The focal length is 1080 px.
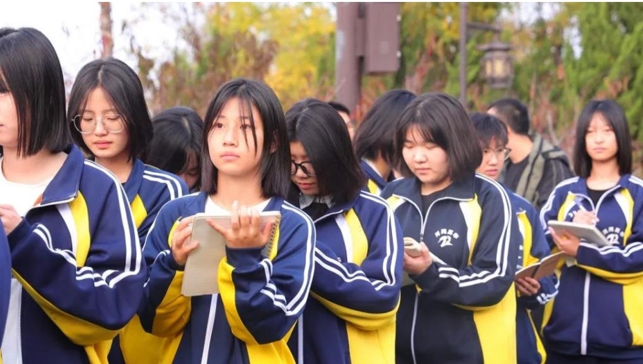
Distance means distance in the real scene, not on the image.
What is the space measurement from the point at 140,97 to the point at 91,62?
0.29 m

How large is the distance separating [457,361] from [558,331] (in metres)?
1.73

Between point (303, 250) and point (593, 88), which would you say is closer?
point (303, 250)

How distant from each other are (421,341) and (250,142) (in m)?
1.76

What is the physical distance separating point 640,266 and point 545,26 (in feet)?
58.8

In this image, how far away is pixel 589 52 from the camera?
18.1 metres

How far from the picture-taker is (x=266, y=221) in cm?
332

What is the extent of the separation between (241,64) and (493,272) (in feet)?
25.1

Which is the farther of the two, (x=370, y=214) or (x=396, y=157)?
(x=396, y=157)

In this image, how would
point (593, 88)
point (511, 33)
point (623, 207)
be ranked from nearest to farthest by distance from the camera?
1. point (623, 207)
2. point (593, 88)
3. point (511, 33)

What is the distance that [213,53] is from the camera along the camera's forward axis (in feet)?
38.2

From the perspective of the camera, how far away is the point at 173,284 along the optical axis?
11.6 ft

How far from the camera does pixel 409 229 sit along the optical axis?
16.7ft

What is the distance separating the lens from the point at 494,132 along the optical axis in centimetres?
632

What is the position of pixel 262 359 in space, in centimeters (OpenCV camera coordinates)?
(-19, 58, 351)

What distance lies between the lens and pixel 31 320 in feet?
10.7

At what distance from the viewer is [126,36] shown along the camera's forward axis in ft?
31.3

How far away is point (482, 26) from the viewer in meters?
16.0

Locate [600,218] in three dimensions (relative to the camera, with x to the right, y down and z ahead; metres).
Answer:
(1.63, 0.21, 6.35)

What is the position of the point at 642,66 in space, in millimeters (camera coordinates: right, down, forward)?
(5014, -1811, 16938)

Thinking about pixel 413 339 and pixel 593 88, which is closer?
pixel 413 339

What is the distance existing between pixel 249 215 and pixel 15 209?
69cm

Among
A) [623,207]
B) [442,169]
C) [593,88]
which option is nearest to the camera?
[442,169]
